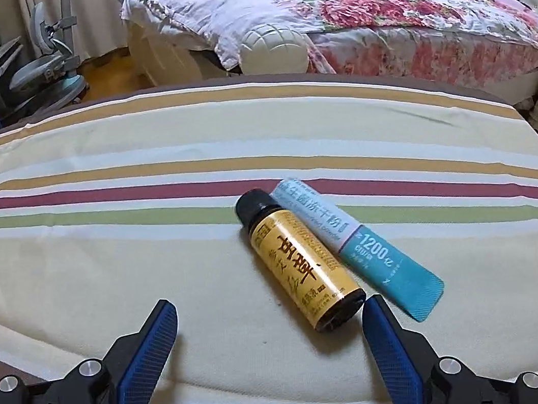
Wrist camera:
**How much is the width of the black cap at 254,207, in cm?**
I'd put it at 1.8 cm.

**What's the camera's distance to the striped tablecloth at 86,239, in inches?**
About 6.1 in from the camera.

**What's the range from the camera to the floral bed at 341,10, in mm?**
I'd say 432 mm.

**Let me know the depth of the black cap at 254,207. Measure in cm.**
Roughly 14.4 cm from the viewpoint.

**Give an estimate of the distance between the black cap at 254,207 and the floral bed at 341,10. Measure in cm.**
About 47.7 cm.

